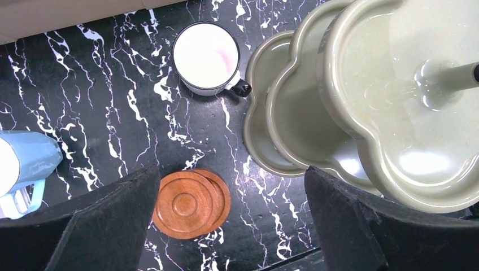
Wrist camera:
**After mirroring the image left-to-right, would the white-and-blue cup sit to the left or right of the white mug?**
right

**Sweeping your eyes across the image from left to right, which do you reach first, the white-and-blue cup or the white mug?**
the white-and-blue cup

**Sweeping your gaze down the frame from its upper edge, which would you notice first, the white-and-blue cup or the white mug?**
the white mug

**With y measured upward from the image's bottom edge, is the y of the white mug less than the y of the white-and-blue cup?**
no

